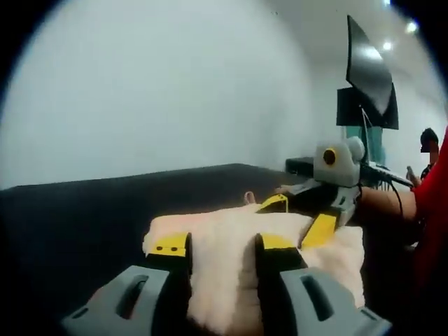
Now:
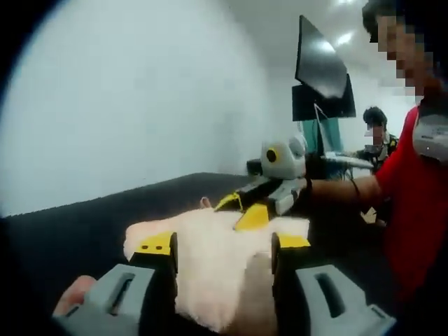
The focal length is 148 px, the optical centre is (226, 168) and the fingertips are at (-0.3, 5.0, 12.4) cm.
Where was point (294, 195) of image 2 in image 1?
[354, 205]
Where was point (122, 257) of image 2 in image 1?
[140, 250]
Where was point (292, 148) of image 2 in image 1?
[351, 152]
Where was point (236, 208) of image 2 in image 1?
[281, 210]
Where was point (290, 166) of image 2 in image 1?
[350, 172]
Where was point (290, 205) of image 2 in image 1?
[351, 215]
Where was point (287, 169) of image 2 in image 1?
[346, 176]
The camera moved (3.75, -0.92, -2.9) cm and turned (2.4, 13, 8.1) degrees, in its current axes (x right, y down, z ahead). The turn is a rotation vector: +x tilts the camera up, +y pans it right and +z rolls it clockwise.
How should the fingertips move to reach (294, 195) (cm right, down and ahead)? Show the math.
Same point in image 1: (354, 205)
Lens distortion: too large to triangulate
Depth by eye ≈ 20.4 cm
Right of the camera ≈ 10.2 cm
Down from the camera ≈ 4.1 cm
Offset = (right, down, depth) − fingertips = (10.2, 4.1, 20.4) − (-0.3, 5.0, 12.4) = (10.5, -0.9, 8.0) cm
Is that point where the fingertips would close? no
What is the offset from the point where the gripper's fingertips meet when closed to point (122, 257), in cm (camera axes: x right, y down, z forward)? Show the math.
Same point in image 1: (140, 250)
Lens distortion: too large to triangulate
Depth by eye ≈ 13.1 cm
Right of the camera ≈ -13.7 cm
Down from the camera ≈ 11.6 cm
Offset = (right, down, depth) − fingertips = (-13.7, 11.6, 13.1) − (-0.3, 5.0, 12.4) = (-13.4, 6.6, 0.7) cm
Is that point where the fingertips would close? no
